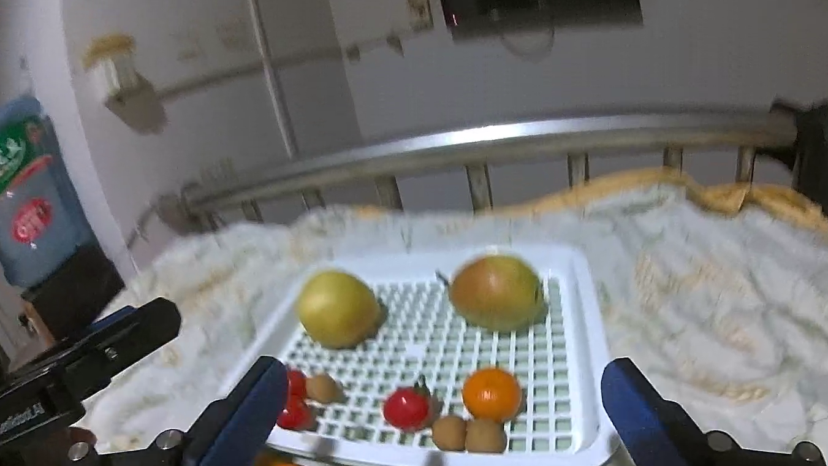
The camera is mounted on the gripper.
If the camera pans left, will the white slotted tray seen at (585, 339) drift toward the middle of the frame?
Answer:
no
To drag the white slotted tray seen at (585, 339) toward the middle of the image, which side of it do you hold, left or right?
Answer:
left
A point one quarter of the way from the yellow apple toward the tangerine seen at (491, 394) lies on which side of the yellow apple, left or right?
Answer:
right
